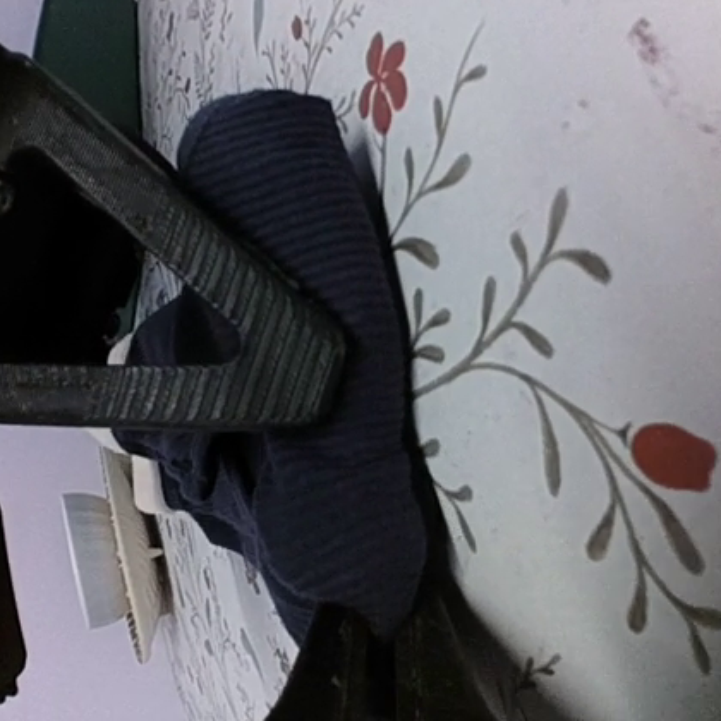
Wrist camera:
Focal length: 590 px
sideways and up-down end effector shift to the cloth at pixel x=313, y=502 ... 0 inches left; 1 inch up
